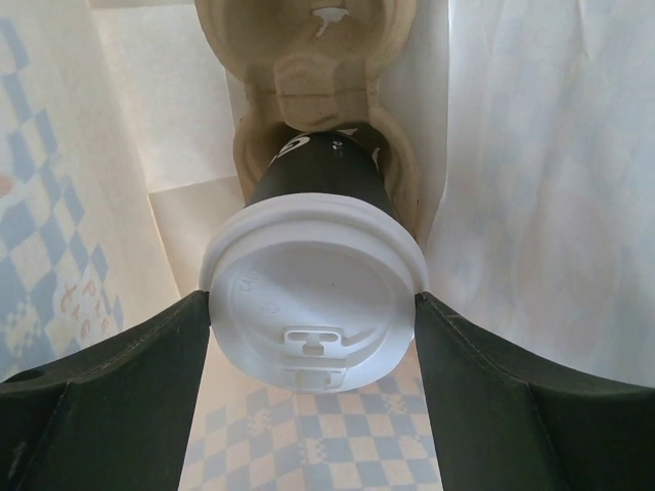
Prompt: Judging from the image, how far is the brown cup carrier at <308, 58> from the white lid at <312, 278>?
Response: 11 cm

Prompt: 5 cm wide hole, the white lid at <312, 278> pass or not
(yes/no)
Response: No

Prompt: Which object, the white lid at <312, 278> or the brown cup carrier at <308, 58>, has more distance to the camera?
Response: The brown cup carrier

